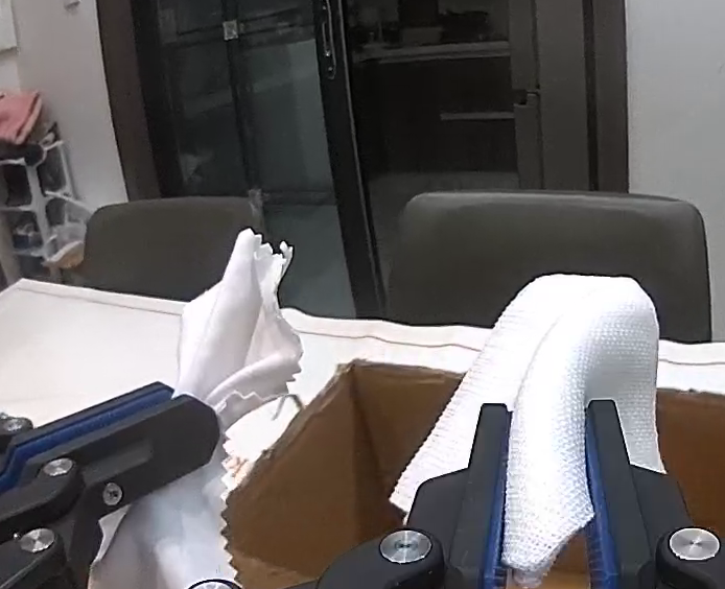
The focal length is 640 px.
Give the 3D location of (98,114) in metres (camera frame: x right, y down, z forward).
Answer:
(-0.910, -0.562, 1.970)

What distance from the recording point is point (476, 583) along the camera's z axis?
7.3cm

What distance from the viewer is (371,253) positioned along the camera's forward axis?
1.845 metres

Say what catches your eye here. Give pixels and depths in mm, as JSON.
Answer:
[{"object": "box", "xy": [285, 505], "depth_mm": 305}, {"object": "thin cloth", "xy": [238, 328], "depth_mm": 178}, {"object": "folded white woven towel", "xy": [573, 359], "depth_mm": 118}]

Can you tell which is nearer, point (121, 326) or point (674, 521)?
point (674, 521)

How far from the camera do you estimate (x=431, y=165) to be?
3.623 m

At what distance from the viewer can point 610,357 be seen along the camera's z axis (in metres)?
0.123

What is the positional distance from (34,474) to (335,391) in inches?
9.00

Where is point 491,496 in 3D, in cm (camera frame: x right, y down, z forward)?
(1.8, 3.0, 9.0)

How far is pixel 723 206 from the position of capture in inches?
48.87

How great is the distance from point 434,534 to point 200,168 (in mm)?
2073

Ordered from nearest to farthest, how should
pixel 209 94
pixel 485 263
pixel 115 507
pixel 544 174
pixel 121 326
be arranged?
pixel 115 507
pixel 485 263
pixel 121 326
pixel 544 174
pixel 209 94

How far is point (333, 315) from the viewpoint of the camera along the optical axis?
2048 millimetres

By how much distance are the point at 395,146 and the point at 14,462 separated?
367.5 cm

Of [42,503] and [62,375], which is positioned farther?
[62,375]

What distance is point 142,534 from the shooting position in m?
0.152

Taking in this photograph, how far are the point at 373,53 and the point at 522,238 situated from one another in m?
3.094

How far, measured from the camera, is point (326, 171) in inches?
71.89
